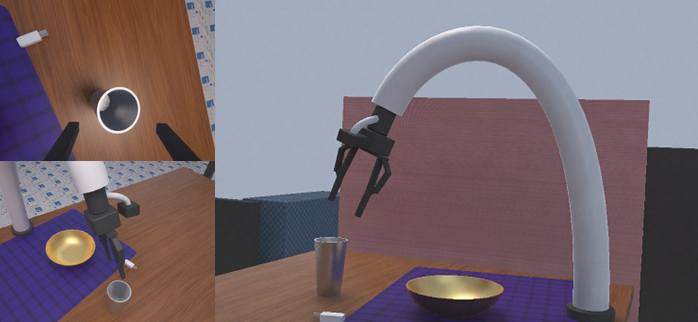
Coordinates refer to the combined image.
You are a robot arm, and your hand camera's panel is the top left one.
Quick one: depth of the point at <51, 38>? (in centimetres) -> 29
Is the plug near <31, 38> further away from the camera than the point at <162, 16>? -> No.
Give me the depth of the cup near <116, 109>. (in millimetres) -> 279
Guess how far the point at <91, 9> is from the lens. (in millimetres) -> 311
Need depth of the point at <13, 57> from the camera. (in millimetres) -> 264
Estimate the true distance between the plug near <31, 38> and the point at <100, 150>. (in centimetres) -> 27
